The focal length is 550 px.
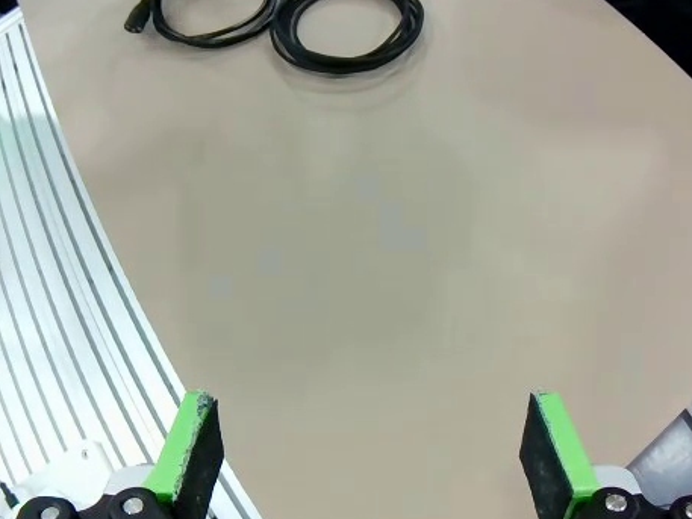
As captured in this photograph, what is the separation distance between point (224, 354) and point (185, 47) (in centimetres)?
34.2

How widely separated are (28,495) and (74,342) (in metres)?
0.194

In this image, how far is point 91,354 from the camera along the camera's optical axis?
0.582 m

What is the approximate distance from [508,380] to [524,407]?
2.5cm

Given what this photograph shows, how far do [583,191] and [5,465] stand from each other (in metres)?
0.704

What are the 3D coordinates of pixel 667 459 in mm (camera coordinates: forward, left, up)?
(1161, -823, -514)

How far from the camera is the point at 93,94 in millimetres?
535

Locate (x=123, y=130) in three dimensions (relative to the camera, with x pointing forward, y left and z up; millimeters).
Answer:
(511, 226, 131)

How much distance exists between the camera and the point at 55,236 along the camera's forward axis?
2.113ft

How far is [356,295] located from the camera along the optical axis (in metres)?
0.432

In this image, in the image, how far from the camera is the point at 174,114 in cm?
51.3

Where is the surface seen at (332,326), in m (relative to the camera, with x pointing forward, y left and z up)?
(0.424, 0.011, -0.052)

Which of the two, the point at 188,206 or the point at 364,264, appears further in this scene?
the point at 188,206

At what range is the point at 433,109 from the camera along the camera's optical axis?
0.494 metres

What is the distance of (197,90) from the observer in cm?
52.2

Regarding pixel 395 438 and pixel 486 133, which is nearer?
pixel 395 438

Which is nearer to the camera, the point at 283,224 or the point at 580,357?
the point at 580,357

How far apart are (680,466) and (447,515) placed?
1166 mm

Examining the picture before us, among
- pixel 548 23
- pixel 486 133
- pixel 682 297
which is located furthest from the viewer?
pixel 548 23

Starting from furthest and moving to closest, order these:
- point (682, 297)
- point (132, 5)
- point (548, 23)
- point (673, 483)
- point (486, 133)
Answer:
point (673, 483) → point (132, 5) → point (548, 23) → point (486, 133) → point (682, 297)

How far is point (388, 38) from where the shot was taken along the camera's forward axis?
0.529m

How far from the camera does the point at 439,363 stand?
1.336 feet

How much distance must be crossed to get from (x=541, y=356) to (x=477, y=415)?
0.227 ft
